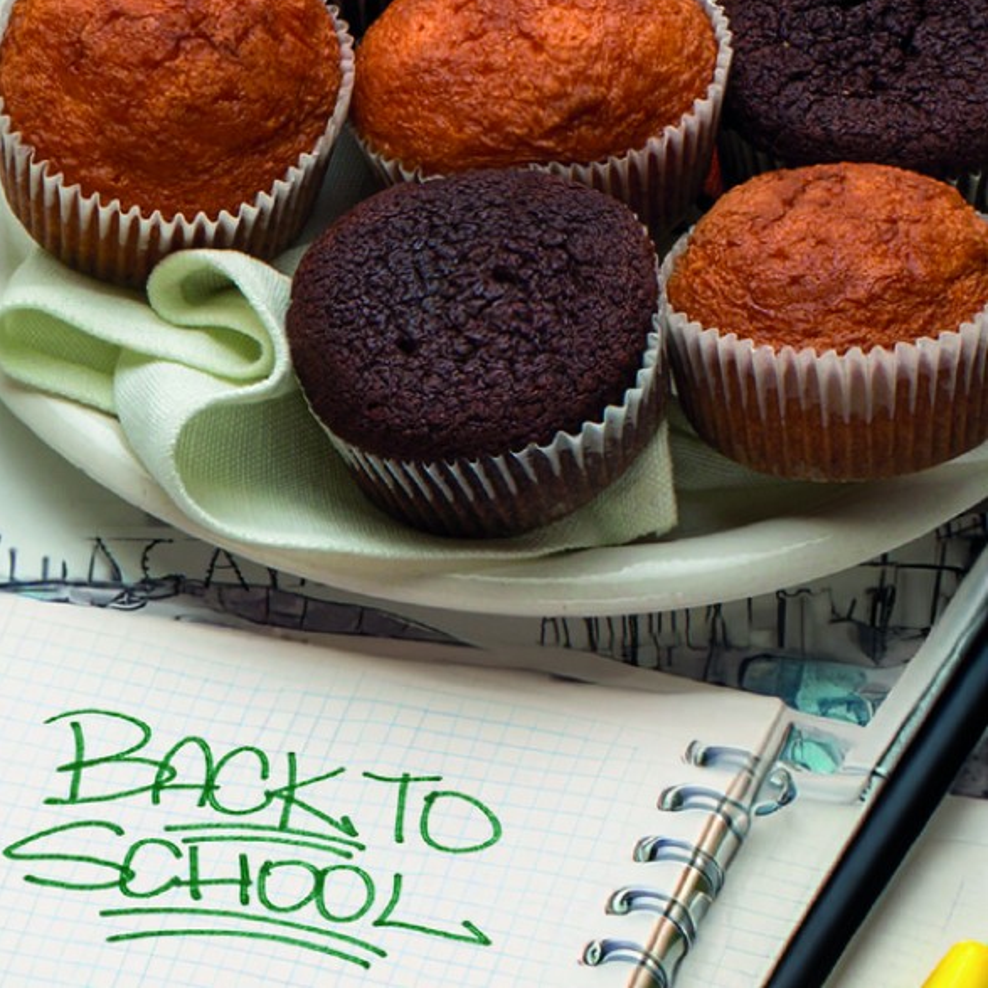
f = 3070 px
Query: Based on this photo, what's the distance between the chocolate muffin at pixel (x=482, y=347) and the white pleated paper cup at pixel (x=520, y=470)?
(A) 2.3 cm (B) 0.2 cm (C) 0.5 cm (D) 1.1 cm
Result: (A) 2.3 cm
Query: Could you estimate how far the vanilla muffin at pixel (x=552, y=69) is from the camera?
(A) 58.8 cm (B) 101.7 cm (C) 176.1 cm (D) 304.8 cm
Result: (A) 58.8 cm
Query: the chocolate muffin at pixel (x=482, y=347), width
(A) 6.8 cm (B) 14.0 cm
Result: (A) 6.8 cm
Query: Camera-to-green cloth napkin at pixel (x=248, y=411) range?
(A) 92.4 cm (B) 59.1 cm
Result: (B) 59.1 cm
